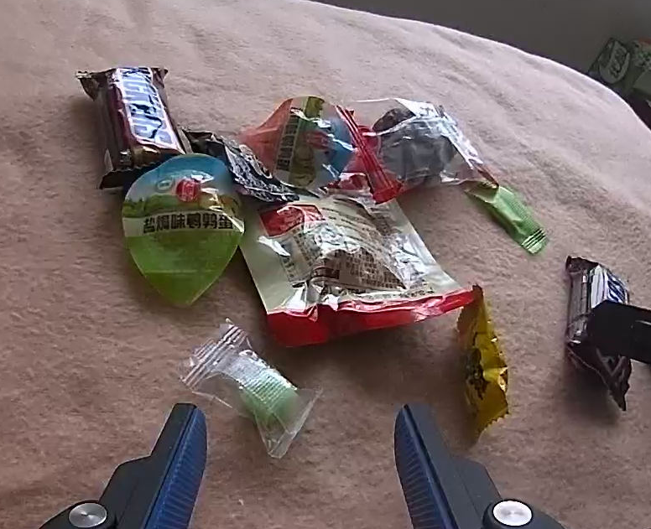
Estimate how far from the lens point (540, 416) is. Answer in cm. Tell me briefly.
I'd estimate 17.4 centimeters.
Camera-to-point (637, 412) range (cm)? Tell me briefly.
It's 19.2 centimeters away.
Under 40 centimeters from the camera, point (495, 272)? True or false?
true
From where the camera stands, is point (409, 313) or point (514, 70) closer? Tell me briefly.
Point (409, 313) is the nearer one.
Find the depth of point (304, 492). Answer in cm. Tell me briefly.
That's 13.1 centimeters.
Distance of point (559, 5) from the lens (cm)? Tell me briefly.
About 77.2 centimeters.
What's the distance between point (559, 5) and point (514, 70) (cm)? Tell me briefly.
roughly 56.8 centimeters
